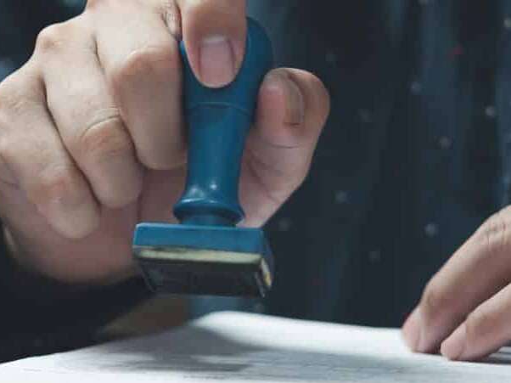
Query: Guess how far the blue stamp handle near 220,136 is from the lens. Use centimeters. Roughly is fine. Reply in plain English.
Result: The z-distance from the camera to the blue stamp handle near 220,136 is 54 cm.
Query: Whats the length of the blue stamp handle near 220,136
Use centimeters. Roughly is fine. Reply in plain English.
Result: The maximum extent of the blue stamp handle near 220,136 is roughly 7 cm.
